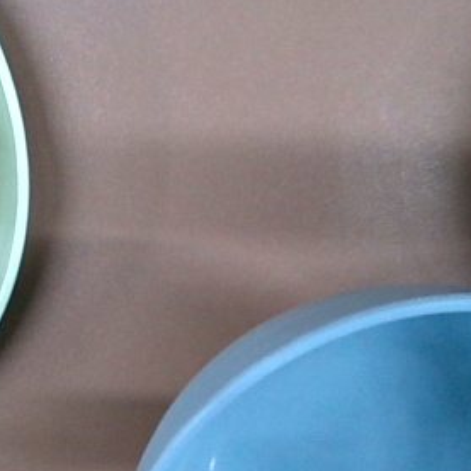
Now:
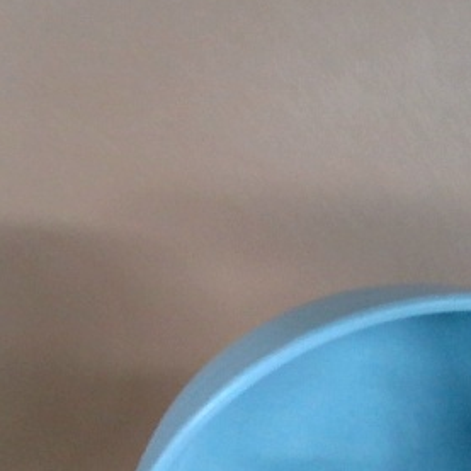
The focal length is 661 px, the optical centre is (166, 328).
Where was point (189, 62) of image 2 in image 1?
out of view
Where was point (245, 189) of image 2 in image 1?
out of view
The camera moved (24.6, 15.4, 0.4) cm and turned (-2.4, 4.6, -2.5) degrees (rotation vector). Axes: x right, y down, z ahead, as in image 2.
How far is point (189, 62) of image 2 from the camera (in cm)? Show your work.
Same point in image 1: out of view, so can't triangulate
Depth ≈ 28.1 cm
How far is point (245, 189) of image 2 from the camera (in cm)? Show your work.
Same point in image 1: out of view, so can't triangulate
Depth ≈ 30.0 cm
